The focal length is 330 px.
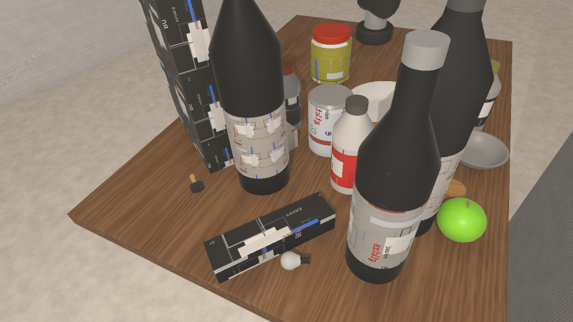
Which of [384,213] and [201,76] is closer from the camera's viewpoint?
[384,213]

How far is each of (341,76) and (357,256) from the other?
460 millimetres

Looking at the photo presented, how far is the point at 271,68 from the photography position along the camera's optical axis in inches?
15.32

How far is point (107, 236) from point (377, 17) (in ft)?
2.58

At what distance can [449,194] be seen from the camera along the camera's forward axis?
470mm

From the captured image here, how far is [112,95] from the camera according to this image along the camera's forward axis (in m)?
2.45

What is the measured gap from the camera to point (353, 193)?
1.154ft

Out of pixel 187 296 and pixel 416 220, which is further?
pixel 187 296

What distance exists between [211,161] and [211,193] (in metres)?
0.06

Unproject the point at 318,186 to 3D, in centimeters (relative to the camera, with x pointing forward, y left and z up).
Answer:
(53.7, -5.2, -4.1)

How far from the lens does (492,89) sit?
0.55 metres

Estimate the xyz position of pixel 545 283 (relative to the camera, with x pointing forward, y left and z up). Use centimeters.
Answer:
(83.8, -66.0, -31.2)

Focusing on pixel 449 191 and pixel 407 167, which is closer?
pixel 407 167

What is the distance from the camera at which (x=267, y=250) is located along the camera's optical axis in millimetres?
429

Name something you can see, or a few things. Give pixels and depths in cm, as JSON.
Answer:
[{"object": "box", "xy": [268, 236], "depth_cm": 43.1}, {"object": "bulb", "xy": [293, 260], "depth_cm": 42.1}, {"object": "jar", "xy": [330, 53], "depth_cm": 69.2}, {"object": "key", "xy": [196, 184], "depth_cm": 55.0}]

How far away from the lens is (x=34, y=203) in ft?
5.63

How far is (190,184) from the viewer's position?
0.56m

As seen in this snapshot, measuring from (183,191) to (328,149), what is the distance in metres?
0.25
